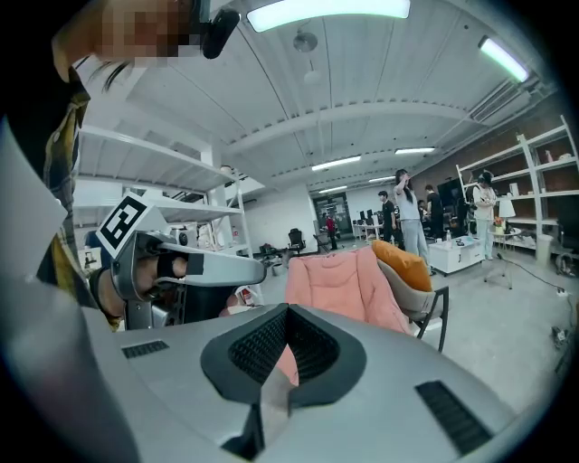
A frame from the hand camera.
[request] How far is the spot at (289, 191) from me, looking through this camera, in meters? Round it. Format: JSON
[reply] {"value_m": 4.91}
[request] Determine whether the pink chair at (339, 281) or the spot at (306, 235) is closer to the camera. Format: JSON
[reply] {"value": "pink chair at (339, 281)"}
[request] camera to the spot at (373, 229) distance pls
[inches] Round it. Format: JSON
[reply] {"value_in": 172}
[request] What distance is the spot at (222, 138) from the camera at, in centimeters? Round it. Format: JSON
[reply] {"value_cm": 202}
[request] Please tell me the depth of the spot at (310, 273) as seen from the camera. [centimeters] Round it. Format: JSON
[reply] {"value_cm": 98}
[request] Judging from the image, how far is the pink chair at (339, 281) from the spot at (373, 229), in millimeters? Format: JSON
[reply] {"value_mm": 4366}
